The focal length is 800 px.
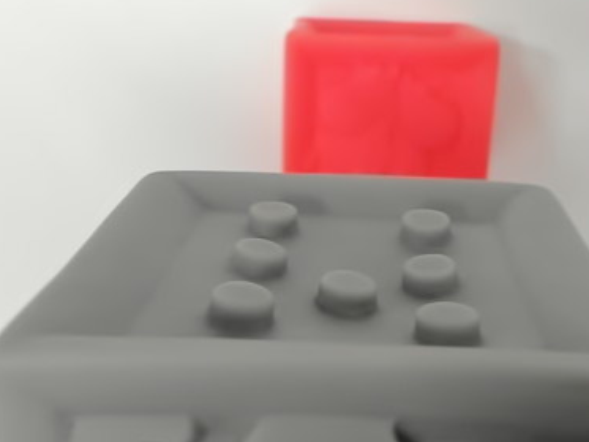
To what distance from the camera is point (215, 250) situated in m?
0.092

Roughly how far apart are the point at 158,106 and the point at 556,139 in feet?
0.420

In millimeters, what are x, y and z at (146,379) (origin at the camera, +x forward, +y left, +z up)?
(69, 12, -13)

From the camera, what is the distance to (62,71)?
10.11 inches

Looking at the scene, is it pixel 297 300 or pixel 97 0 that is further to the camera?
pixel 97 0

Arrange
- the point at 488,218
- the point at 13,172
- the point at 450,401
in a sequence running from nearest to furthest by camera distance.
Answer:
the point at 450,401 < the point at 488,218 < the point at 13,172

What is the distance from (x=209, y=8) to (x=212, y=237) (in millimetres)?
168

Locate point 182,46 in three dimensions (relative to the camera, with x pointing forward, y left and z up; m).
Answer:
(0.252, 0.035, 0.055)

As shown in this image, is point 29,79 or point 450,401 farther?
point 29,79

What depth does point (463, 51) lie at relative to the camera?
0.196 m

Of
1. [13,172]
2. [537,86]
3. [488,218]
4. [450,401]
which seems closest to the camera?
[450,401]

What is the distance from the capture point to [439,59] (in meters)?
0.197

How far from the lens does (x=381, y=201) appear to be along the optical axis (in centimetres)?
10.3

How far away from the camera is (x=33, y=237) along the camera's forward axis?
0.274m

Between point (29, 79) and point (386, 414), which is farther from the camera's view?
point (29, 79)

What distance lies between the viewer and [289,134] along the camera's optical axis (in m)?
0.207

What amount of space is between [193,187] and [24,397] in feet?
0.139

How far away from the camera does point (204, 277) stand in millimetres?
86

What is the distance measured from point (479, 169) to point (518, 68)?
0.059 m

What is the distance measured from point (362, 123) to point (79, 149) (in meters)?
0.106

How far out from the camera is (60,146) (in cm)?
26.4

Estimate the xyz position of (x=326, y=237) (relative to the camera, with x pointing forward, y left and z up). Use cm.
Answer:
(9.6, -0.4, -0.2)

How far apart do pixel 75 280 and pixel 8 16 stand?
19.7 centimetres
